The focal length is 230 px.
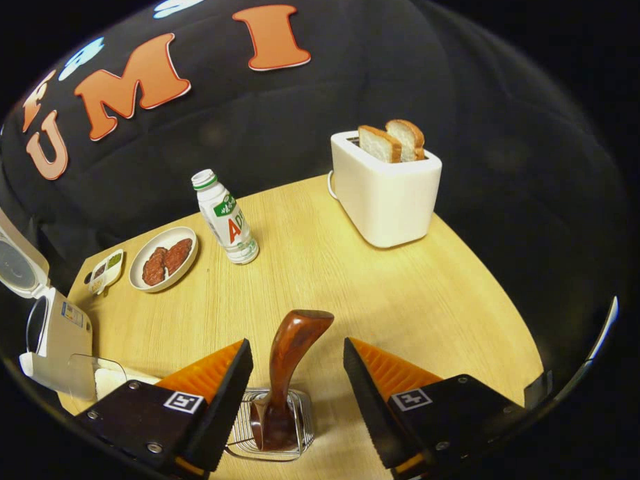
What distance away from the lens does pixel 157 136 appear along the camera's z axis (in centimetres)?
41.3

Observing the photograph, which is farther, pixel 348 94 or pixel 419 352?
pixel 348 94

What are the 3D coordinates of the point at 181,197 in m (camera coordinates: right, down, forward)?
(-0.415, -0.150, 0.573)

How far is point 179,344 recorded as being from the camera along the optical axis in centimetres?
26.1

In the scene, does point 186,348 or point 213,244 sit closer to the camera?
point 186,348

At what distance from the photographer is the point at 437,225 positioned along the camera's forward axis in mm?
380

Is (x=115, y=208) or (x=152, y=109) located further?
(x=115, y=208)

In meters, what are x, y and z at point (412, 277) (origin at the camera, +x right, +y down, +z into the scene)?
(0.138, 0.062, 0.307)

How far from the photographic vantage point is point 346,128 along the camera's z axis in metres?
0.57

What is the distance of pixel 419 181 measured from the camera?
0.26 meters

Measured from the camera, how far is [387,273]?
323 millimetres

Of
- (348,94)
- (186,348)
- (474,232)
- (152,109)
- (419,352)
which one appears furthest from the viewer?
(474,232)

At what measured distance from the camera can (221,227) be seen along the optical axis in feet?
1.04

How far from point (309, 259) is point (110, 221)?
0.74m

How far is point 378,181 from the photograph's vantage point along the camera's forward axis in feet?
0.89

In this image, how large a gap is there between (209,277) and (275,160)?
1.341 ft

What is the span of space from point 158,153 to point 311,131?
43.5cm

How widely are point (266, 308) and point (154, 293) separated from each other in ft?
0.87

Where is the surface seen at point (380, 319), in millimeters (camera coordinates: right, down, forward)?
(82, 116, 266)

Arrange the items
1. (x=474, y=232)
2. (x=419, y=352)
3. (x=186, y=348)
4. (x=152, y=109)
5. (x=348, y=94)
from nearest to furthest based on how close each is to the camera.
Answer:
1. (x=419, y=352)
2. (x=186, y=348)
3. (x=152, y=109)
4. (x=348, y=94)
5. (x=474, y=232)

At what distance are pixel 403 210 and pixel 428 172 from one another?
0.231 ft

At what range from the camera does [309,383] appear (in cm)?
21.0

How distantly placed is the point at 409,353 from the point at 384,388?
17.8 cm
